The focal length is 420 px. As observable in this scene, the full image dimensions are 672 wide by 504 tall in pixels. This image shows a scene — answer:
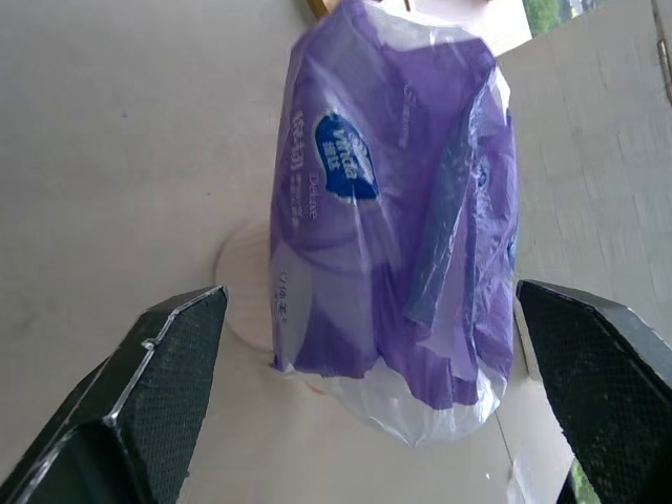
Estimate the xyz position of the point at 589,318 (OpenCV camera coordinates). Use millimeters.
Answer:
(47, 12, 74)

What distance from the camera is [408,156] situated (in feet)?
0.400

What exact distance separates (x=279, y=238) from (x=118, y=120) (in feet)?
0.440

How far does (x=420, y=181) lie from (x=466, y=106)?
0.096 feet

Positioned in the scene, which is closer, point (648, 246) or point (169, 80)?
point (169, 80)

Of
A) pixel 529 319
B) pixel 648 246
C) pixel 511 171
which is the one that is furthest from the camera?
pixel 648 246

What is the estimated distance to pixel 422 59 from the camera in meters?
0.128

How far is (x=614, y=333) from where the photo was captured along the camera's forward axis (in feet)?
0.223

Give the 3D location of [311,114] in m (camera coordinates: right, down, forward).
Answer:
(-0.005, -0.037, 0.112)

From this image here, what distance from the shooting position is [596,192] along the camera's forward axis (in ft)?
1.294

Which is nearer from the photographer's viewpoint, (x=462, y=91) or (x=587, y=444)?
(x=587, y=444)

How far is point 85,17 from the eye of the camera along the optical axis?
195 mm

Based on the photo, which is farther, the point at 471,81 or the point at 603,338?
the point at 471,81

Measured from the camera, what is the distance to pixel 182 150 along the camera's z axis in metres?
0.218

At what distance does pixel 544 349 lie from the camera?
3.59 inches

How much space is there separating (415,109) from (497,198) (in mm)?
41

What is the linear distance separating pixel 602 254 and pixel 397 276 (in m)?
0.389

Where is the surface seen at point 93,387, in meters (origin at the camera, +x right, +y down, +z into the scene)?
(-0.035, 0.020, 0.061)

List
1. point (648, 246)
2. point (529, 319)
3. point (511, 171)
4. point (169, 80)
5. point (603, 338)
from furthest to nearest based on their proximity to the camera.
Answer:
point (648, 246)
point (169, 80)
point (511, 171)
point (529, 319)
point (603, 338)

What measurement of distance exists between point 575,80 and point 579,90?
0.40 inches

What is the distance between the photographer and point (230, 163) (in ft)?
0.775

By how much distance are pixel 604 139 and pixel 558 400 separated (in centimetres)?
38.3

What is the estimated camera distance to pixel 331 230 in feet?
0.348
